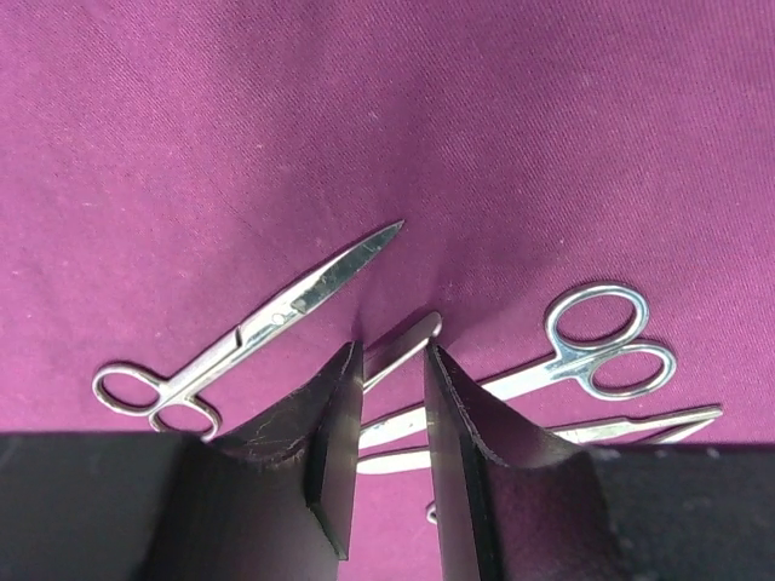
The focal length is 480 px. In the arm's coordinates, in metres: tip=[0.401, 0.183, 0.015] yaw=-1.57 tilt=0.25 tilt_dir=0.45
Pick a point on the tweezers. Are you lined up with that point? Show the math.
Tweezers: pixel (406, 343)
Spot straight below the gripper: (392, 355)
Gap right in the picture ≈ 0.005 m
Gap up in the picture ≈ 0.006 m
Picture right, in the arm's axes = (cos(yaw), sin(yaw)) = (cos(-1.57), sin(-1.57)) = (0.001, -1.000)
Picture up, in the arm's axes = (-sin(yaw), cos(yaw)) = (1.000, 0.001)
Move = gap right × picture right + gap up × picture up = 0.005 × (0.001, -1.000) + 0.006 × (1.000, 0.001) = (0.006, -0.005) m
Goal = tip + move = (0.401, 0.183) + (0.006, -0.005) = (0.407, 0.178) m
Distance to move = √(0.006² + (-0.005)²) = 0.008 m
Lined up (within 0.02 m)? 0.008 < 0.02, so yes
